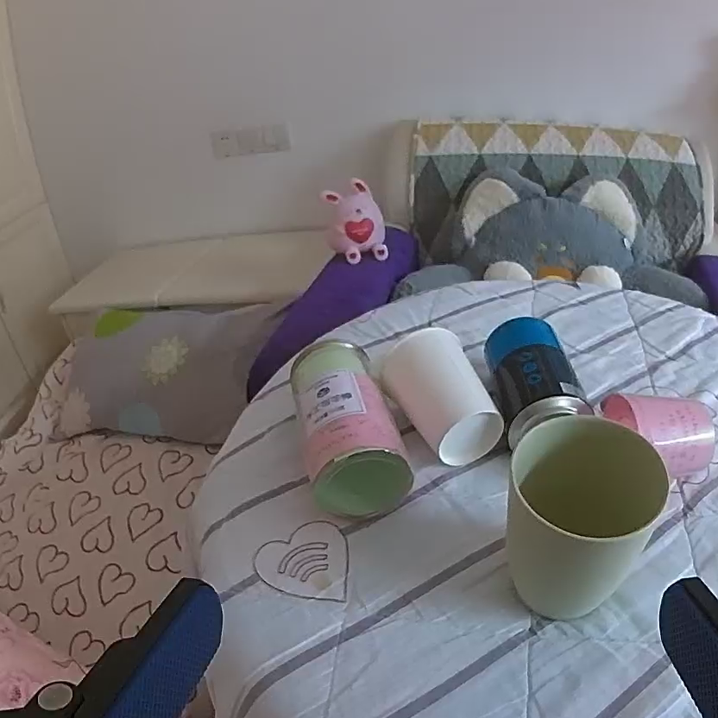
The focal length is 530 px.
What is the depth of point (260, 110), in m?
1.204
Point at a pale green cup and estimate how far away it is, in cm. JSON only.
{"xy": [583, 514], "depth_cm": 29.1}
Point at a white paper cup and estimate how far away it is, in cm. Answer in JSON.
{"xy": [444, 394], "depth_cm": 36.5}
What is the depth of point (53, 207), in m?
1.458
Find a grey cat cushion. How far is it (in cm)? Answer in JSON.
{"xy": [556, 233], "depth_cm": 96.6}
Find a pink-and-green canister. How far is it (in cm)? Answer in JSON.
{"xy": [344, 428], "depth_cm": 32.7}
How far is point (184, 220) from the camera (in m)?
1.458
